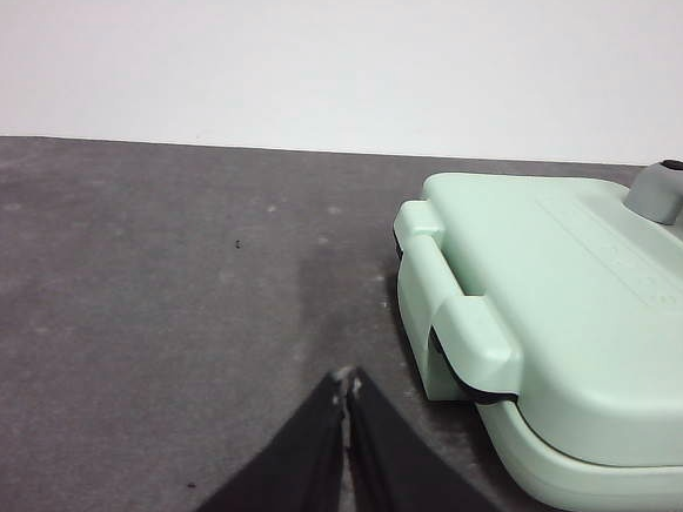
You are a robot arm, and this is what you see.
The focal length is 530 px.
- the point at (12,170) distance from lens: 55.9cm
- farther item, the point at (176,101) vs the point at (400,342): The point at (176,101)
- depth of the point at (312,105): 67.6cm
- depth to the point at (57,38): 60.8cm
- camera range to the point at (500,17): 66.1cm
